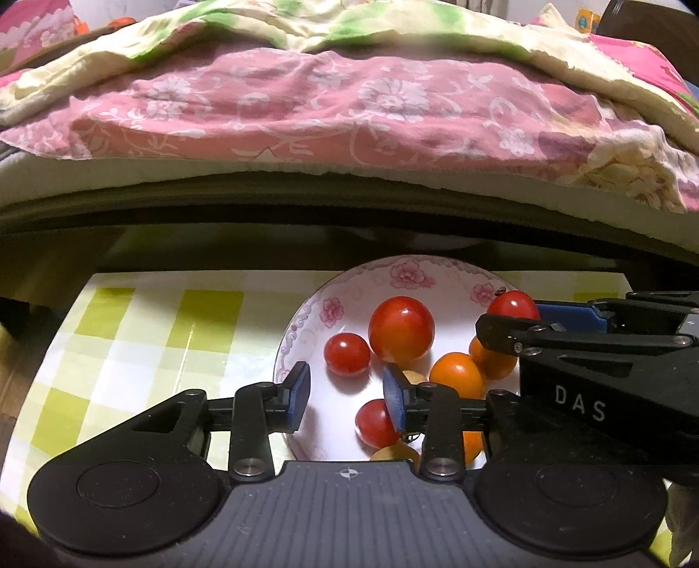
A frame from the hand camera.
Estimate the depth separation of the spot at pixel x=225, y=254 relative to the spot at pixel x=446, y=91. Give it in centimeters. Reply in plain English. -> Looks like 8.9 cm.
Tell me the distance between the camera and the spot at pixel x=585, y=268. Give it in centimeters. Reply in plain English. -> 23.7 cm, roughly.
What is the depth value of the spot at pixel x=389, y=143, in centimeters? Reply in plain English. -> Estimated at 16.3 cm.
Please give distance of the spot at pixel x=495, y=520 from the spot at pixel x=585, y=268. Give it in centimeters. Reply in plain English. -> That's roughly 27.8 cm.
Find the distance between the spot at pixel x=495, y=520 and the camera. Give it in centimeters. Reply in plain English. -> That's 4.2 cm.
Can you tell if the spot at pixel x=448, y=160 is more than 10 cm away from the camera? -> Yep
depth of the spot at pixel x=373, y=391
Give it in centimeters. Reply in plain English. -> Roughly 19.7 cm from the viewpoint.
